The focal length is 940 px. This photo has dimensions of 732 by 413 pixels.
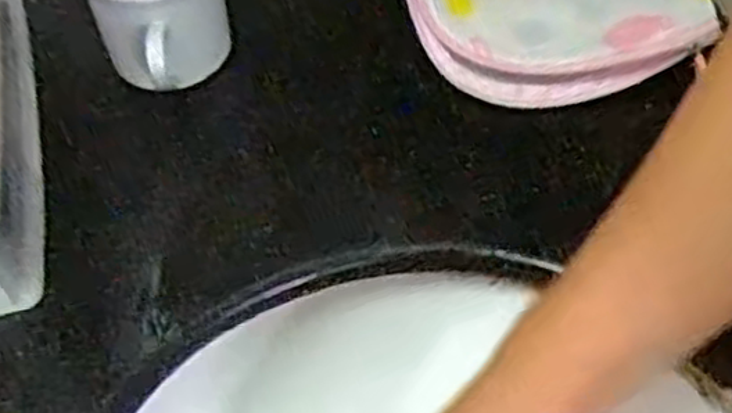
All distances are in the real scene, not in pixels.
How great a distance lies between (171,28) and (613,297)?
11.25 inches

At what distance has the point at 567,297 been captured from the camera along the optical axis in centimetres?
37.5

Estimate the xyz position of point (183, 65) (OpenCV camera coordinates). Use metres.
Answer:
(-0.105, -0.081, 0.541)

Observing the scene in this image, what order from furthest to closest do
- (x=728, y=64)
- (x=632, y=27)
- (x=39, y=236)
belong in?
(x=632, y=27)
(x=39, y=236)
(x=728, y=64)

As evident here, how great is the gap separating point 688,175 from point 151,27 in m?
0.294

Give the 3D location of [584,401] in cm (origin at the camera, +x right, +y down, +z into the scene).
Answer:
(8.6, 7.7, 37.2)

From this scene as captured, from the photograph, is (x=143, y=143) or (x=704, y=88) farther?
(x=143, y=143)

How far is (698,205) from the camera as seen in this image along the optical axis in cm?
36.4

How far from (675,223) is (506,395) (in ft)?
0.310

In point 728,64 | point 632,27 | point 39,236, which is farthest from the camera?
point 632,27

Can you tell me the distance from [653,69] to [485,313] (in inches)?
6.58

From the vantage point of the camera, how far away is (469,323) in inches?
21.10

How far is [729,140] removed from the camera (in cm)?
36.0

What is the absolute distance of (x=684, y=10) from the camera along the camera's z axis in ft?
1.809

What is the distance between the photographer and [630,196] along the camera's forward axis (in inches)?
14.70

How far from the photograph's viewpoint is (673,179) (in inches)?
14.46

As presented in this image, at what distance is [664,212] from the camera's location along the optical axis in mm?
367

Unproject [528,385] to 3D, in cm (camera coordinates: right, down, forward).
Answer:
(6.4, 7.0, 37.1)

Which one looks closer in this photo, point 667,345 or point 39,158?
point 667,345

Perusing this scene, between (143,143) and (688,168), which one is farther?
(143,143)

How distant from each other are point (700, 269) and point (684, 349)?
0.034 m

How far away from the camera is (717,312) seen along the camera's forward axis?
36.9 centimetres

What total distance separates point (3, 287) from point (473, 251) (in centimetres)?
23.2
